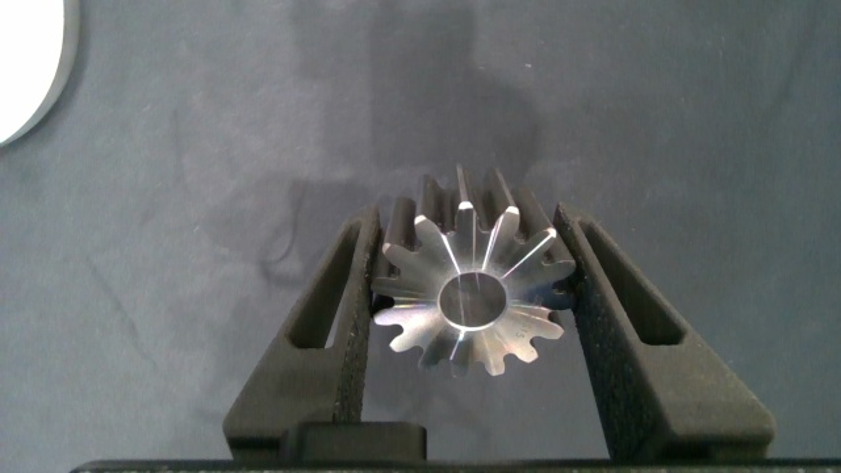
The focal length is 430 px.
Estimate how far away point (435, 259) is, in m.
0.096
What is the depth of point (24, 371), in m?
0.200
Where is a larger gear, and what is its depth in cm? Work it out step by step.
Position in the image: (477, 254)
Opposite edges: (384, 255), (552, 285)
Apparent size = √((552 − 384)² + (285 − 255)²) = 171 px
Actual size ≈ 3.9 cm
Depth = focal length × actual size / apparent size = 430 × 3.9 / 171 = 9.8 cm
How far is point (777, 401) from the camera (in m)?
0.240
